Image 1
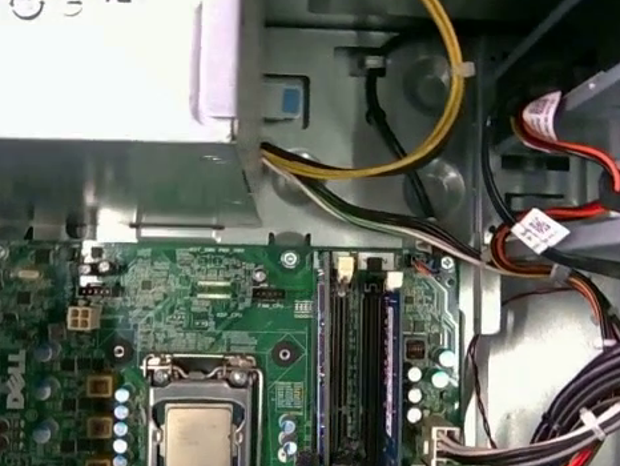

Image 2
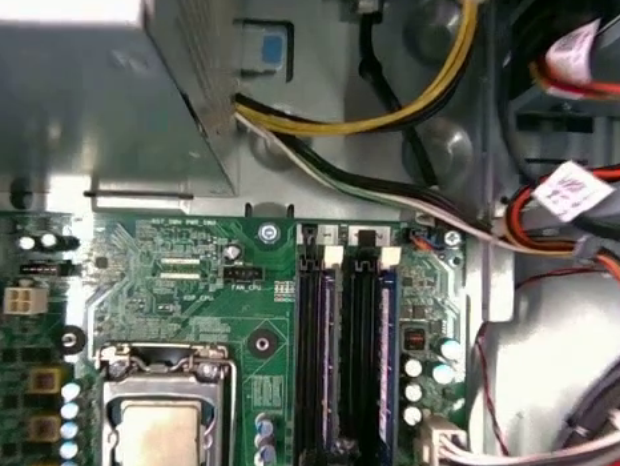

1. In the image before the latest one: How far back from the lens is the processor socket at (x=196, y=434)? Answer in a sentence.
The processor socket at (x=196, y=434) appears at a camera distance of 225mm.
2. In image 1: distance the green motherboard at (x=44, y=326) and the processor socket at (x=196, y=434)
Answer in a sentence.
Measured point to point, the green motherboard at (x=44, y=326) and the processor socket at (x=196, y=434) are 85mm apart.
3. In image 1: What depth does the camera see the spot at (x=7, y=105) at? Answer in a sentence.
The distance between the lens and the spot at (x=7, y=105) is 100mm.
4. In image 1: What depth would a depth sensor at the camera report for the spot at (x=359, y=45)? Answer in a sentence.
The distance from the camera to the spot at (x=359, y=45) is 265mm.
